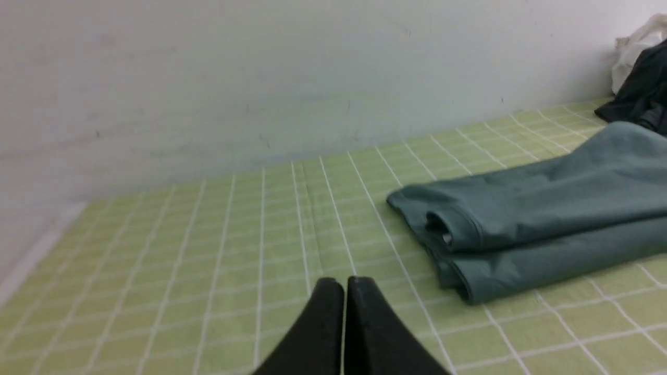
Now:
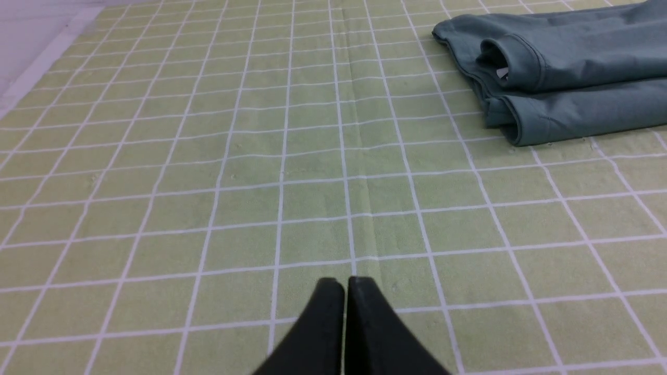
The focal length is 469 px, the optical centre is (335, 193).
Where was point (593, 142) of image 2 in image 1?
[537, 295]
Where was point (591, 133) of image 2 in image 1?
[534, 286]
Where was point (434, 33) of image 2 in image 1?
[388, 201]
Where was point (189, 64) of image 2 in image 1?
[168, 251]
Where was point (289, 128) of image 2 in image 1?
[263, 306]
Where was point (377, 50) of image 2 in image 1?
[339, 220]
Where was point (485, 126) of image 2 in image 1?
[441, 287]
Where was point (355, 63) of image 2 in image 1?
[321, 235]
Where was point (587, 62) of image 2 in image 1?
[518, 226]
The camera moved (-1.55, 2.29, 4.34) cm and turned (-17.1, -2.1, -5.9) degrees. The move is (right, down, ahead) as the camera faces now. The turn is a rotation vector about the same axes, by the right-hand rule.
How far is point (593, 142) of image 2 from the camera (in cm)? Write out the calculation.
Same point in image 1: (537, 295)
Lens distortion: small
Without the rotation = (537, 295) rotated by (17.1, 2.1, 5.9) degrees = (548, 175)
Parallax in x = 548 - 593 = -45 px
Pixels from centre = 548 - 335 = 213 px
Depth = (focal length * move right - pixels from centre * move ahead) / parallax = (469 * (-1.55) - 213 * 4.34) / (-45) = (-726.95 - 924.42) / (-45) = -1651.37 / (-45) = 36.7 cm
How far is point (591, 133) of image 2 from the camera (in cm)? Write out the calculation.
Same point in image 1: (534, 286)
Lens distortion: small
Without the rotation = (534, 286) rotated by (17.1, 2.1, 5.9) degrees = (547, 166)
Parallax in x = 547 - 591 = -44 px
Pixels from centre = 547 - 335 = 212 px
Depth = (focal length * move right - pixels from centre * move ahead) / parallax = (469 * (-1.55) - 212 * 4.34) / (-44) = (-726.95 - 920.08) / (-44) = -1647.03 / (-44) = 37.4 cm
